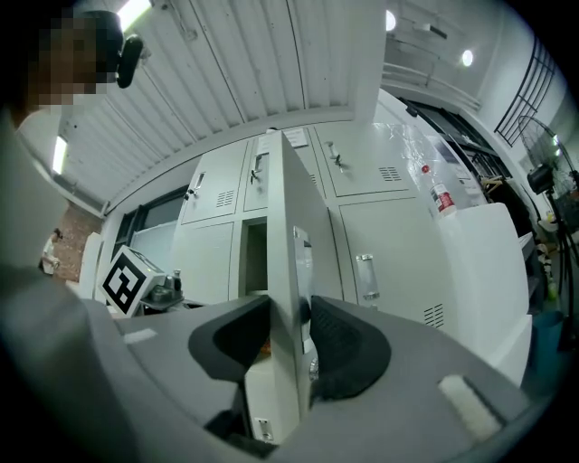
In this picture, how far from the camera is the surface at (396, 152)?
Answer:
42.0 centimeters
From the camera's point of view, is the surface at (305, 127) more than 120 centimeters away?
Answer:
nope
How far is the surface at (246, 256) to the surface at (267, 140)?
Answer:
51.4 centimeters
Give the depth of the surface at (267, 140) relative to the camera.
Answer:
55.5 centimeters
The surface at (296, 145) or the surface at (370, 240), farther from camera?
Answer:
the surface at (296, 145)
